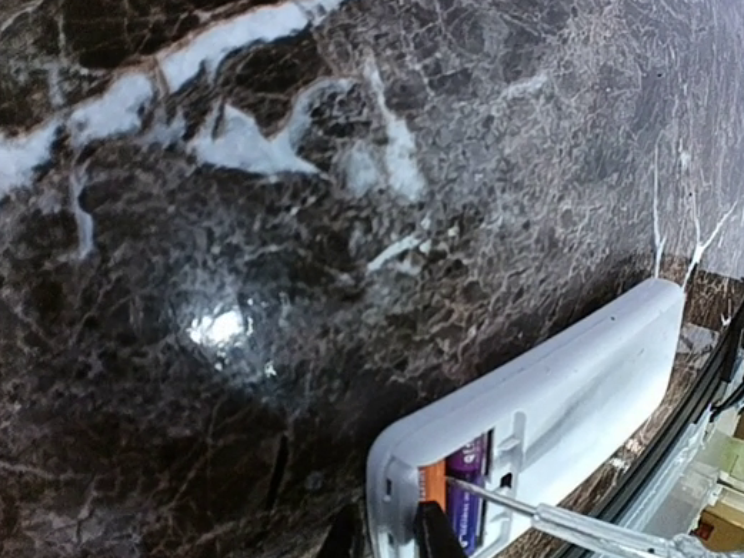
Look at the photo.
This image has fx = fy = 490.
Seen from the camera, the orange battery at x=430, y=474 lies at a depth of 4in.
In my own camera frame, to point at the orange battery at x=430, y=474 I have to go up.
